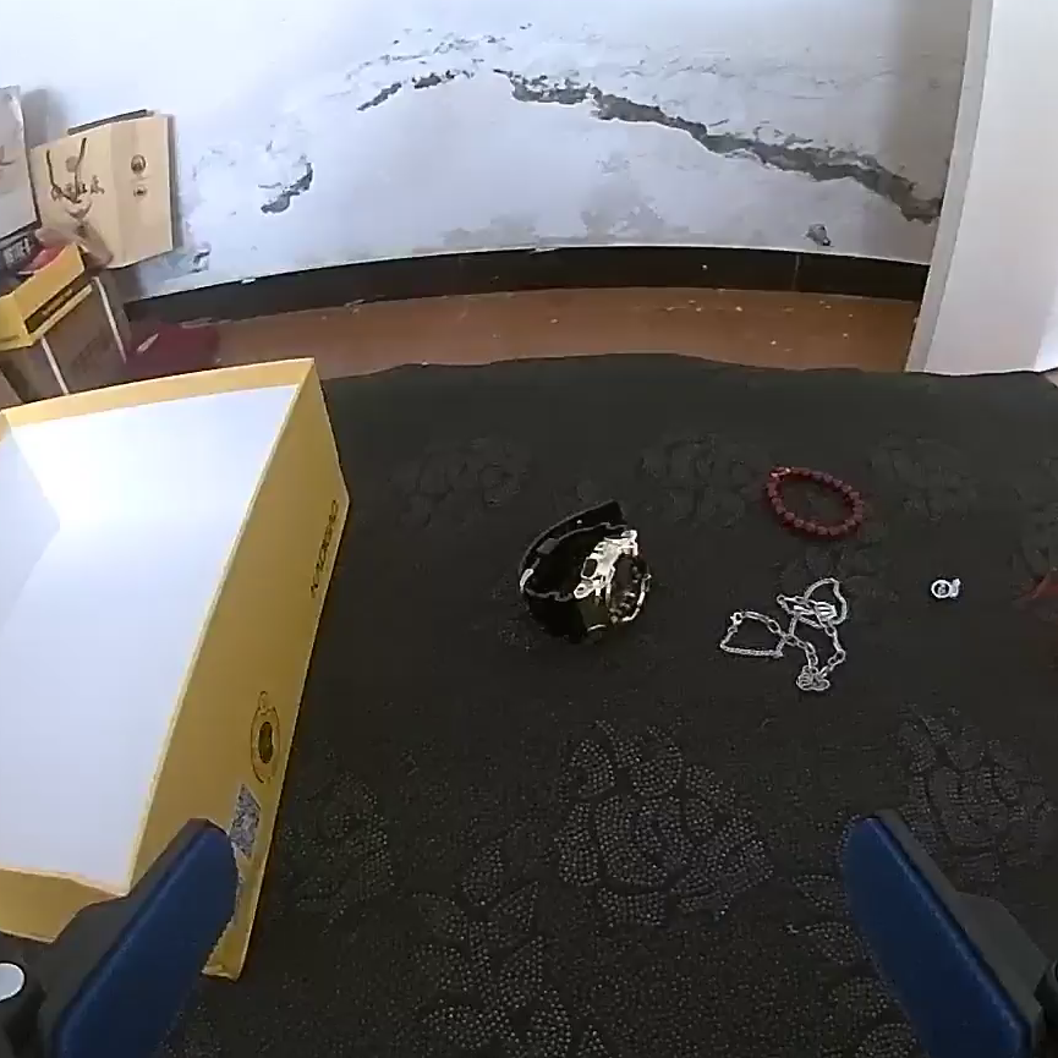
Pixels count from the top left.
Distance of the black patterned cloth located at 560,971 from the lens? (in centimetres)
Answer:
28.0 cm, roughly.
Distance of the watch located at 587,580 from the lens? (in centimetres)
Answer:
36.8 cm, roughly.
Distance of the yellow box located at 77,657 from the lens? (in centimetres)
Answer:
39.4 cm, roughly.
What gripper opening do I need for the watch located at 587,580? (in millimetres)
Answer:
Approximately 63 mm.
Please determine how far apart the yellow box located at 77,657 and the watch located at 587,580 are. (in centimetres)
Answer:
Somewhere around 30.7 cm.
